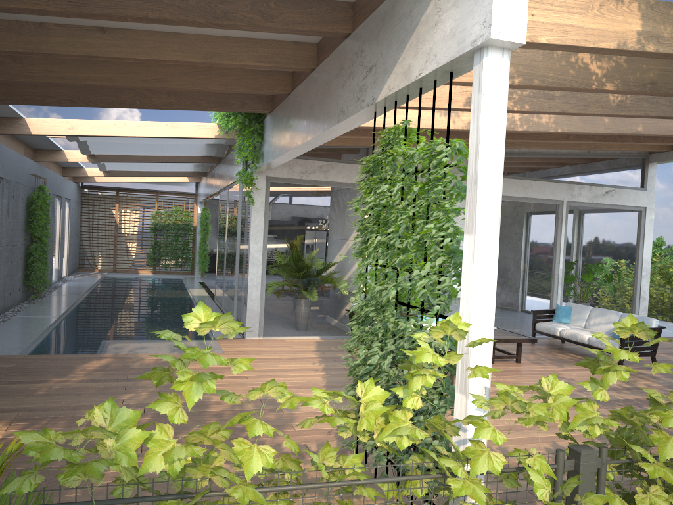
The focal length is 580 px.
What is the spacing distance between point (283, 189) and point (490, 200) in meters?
6.94

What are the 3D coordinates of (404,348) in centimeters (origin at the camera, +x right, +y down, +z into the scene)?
(40, 57, 345)

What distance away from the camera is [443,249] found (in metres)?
3.30

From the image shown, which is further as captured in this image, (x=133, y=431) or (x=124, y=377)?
(x=124, y=377)

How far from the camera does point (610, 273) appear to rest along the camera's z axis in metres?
11.6

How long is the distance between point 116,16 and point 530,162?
8.48 m

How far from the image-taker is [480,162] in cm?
286

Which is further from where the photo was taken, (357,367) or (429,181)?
(357,367)

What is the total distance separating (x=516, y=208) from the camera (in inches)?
429

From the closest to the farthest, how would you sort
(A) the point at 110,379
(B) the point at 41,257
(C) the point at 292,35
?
1. (C) the point at 292,35
2. (A) the point at 110,379
3. (B) the point at 41,257

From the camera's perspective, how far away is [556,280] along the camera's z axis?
1119 cm

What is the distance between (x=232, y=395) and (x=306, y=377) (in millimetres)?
5053

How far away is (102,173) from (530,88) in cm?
1514

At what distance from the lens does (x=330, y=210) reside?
983 cm

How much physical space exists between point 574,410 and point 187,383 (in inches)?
218

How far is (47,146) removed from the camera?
1288cm

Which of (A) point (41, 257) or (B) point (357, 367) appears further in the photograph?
(A) point (41, 257)

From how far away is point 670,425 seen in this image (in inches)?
96.2

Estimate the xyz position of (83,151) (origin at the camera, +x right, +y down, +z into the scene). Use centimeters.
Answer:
(-550, -219, 1265)

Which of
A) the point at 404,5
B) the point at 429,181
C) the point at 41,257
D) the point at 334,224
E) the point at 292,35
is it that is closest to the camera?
the point at 429,181

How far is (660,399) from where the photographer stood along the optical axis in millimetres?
2618

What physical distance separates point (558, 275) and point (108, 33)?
8985 millimetres

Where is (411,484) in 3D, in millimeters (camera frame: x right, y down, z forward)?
(287, 885, 2221)
